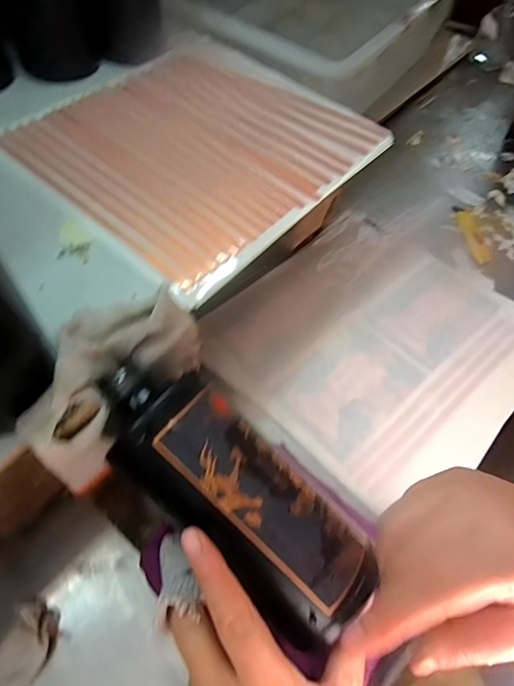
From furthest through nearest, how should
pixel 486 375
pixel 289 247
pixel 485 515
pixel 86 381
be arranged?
pixel 289 247, pixel 486 375, pixel 86 381, pixel 485 515

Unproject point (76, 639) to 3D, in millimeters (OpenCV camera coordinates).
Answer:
(-129, 211, 314)

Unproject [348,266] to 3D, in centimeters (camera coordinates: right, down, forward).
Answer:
(11.1, -9.3, 53.7)

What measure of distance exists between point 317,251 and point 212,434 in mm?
349

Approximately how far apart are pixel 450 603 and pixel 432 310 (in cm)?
36.9

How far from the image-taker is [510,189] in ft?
2.059

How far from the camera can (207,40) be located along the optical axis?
0.523 meters

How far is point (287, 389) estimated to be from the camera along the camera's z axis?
17.10 inches

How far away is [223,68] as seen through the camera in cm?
50.0

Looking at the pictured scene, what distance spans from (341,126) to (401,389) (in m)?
0.277

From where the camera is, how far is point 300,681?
0.230 meters

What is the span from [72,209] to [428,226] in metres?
0.438

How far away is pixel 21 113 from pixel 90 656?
1.561 ft

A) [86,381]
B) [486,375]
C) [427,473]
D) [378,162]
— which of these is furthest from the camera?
[378,162]

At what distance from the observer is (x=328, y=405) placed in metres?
0.428

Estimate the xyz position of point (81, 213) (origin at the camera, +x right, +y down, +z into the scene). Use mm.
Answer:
(-146, -108, 368)

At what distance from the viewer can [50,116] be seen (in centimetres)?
43.3

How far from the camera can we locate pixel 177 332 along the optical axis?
0.962ft

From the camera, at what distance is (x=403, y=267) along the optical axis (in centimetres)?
54.2

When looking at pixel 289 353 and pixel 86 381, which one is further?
pixel 289 353

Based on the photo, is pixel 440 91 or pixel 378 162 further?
pixel 440 91

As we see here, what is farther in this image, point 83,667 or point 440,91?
point 440,91

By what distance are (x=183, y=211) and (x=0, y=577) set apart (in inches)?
13.04
